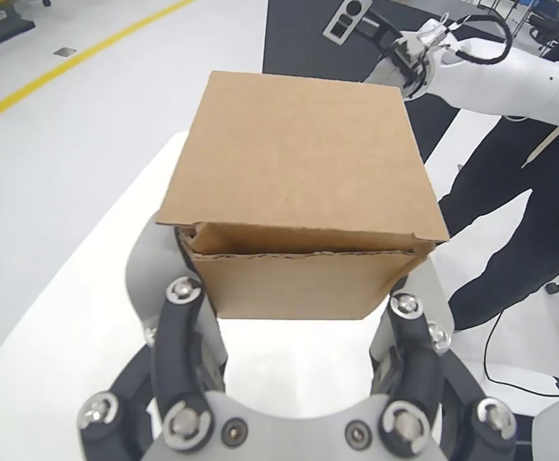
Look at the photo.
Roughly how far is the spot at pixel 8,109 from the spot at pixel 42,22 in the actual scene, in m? 1.352
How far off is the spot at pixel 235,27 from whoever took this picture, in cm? 277.5
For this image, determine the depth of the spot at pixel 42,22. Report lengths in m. 2.394
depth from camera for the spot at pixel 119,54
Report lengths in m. 2.195
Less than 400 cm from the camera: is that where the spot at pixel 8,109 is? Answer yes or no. Yes
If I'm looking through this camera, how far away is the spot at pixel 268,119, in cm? 10.3
